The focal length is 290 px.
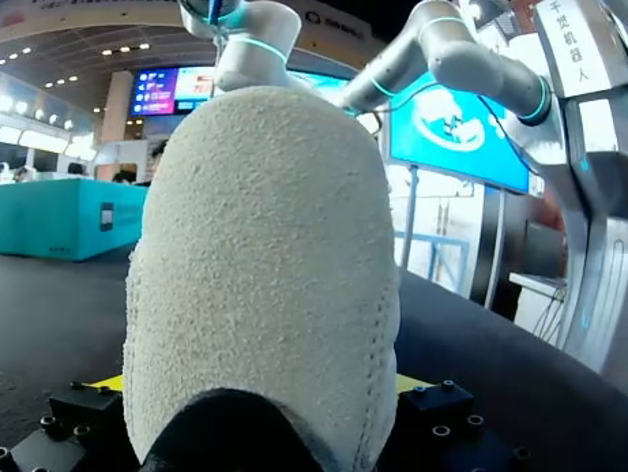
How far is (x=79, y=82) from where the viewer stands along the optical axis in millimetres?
4520

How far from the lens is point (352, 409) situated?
0.168ft

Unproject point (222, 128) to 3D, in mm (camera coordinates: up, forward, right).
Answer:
(25, 60, -20)

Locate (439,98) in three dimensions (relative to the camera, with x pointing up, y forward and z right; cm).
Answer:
(82.3, 148.6, 78.2)

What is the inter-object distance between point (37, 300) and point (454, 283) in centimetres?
307.2

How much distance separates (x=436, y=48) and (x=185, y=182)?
0.506 metres

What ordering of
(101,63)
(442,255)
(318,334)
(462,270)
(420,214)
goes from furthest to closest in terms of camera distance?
(101,63), (420,214), (442,255), (462,270), (318,334)

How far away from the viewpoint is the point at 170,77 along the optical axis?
557.8 centimetres

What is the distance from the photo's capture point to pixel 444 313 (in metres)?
0.346

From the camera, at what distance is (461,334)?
0.900ft

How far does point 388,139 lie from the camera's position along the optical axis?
151.0 centimetres

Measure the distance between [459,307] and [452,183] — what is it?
3592mm

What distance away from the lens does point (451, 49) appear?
36.3 cm

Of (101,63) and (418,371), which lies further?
(101,63)

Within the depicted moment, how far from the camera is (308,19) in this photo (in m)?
4.725

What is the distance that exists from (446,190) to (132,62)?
702.3 centimetres

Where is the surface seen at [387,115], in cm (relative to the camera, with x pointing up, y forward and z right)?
(67.7, 149.7, 43.3)

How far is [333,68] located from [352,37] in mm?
1089

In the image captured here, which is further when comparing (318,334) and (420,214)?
(420,214)

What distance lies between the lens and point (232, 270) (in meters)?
0.055

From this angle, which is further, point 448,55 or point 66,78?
point 66,78

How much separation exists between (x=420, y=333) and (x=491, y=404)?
128 mm

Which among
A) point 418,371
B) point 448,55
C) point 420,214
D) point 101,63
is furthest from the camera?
point 101,63
